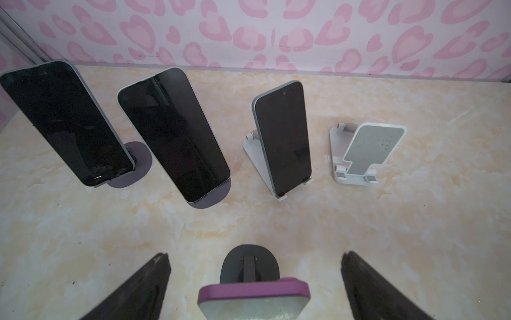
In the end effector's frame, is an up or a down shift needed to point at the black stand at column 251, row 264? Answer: Shift down.
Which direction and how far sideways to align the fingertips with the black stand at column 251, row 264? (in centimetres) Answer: 0.5 centimetres to the left, approximately.
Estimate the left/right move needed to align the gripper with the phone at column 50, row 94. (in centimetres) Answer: Something like 24.0 centimetres to the left.
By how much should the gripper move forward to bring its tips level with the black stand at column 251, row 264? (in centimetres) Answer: Close to 9.4 centimetres.
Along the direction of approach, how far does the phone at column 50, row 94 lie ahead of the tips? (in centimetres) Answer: 15.5 centimetres more.
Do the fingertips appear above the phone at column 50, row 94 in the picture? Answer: No.
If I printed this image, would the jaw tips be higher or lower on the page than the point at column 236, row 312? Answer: In the image, the jaw tips appear higher than the point at column 236, row 312.
